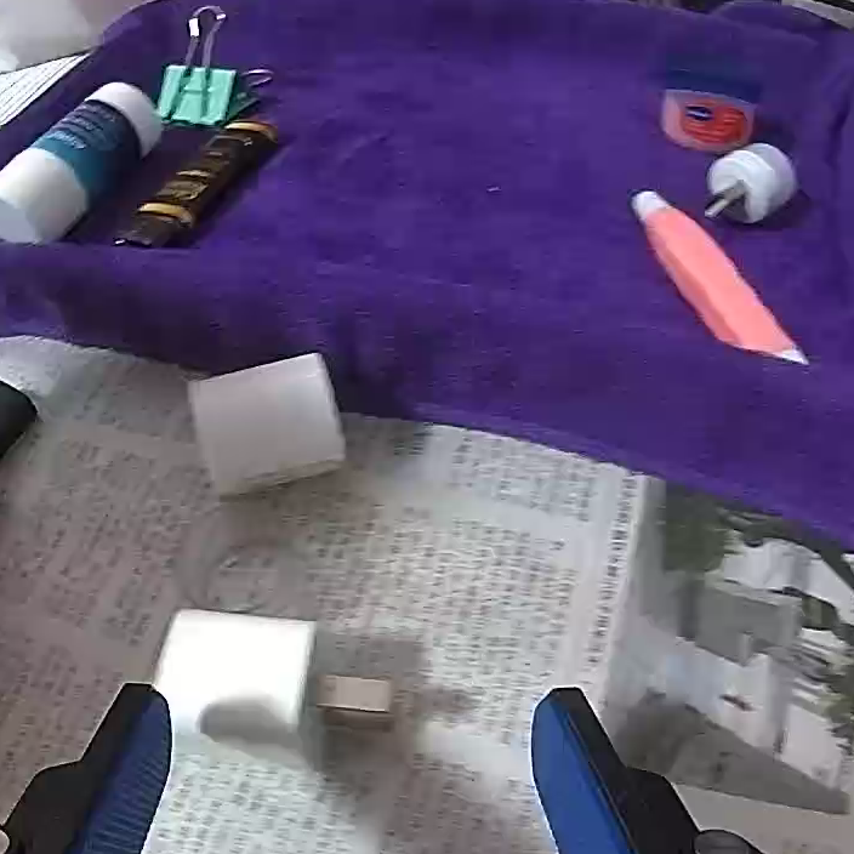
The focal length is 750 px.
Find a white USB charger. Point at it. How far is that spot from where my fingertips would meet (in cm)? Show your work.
Where the fingertips would meet: at (360, 717), depth ≈ 12.9 cm
White USB charger: at (234, 681), depth ≈ 13.4 cm
Ahead = object depth - fingertip depth = 13.4 - 12.9 = 0.5 cm
Right of the fingertips ≈ -2.3 cm
Down from the fingertips ≈ -0.5 cm
Distance = sqrt(ahead^2 + right^2 + down^2) = sqrt(0.5^2 + (-2.3)^2 + (-0.5)^2) = 2.4 cm
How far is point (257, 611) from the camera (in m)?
0.169
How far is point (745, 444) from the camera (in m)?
0.149
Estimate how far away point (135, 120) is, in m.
0.252
